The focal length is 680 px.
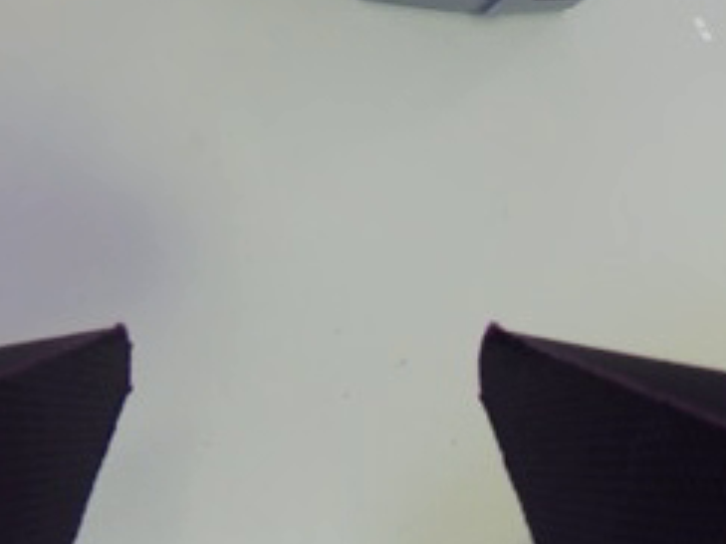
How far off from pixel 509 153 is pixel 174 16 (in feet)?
0.487

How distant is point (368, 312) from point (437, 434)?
4.8 centimetres

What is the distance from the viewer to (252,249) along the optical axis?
0.211 m

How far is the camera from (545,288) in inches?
10.65

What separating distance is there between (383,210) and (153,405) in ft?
0.347

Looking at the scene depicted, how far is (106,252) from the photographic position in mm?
187

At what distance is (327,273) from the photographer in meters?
0.222

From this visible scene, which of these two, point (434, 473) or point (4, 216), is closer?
point (4, 216)

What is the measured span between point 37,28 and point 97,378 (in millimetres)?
150

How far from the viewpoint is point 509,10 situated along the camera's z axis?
30.6 centimetres

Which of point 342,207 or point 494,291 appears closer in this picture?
point 342,207

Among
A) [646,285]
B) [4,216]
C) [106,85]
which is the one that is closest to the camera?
[4,216]

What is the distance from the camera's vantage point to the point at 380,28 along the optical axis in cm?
26.5

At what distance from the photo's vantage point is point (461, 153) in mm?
268

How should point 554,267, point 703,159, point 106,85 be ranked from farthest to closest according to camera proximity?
point 703,159
point 554,267
point 106,85

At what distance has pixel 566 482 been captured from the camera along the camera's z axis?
8.3 cm

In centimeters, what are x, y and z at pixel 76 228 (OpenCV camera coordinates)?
(-8.2, -1.1, 18.4)

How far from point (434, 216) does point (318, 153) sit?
0.050 m

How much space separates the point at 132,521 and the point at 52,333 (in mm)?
57

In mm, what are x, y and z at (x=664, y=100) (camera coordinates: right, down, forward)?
(181, -96, 367)

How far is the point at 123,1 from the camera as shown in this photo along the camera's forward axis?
0.210 meters

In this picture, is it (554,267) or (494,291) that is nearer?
(494,291)

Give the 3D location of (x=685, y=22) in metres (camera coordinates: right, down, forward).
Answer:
(0.233, -0.167, 0.420)
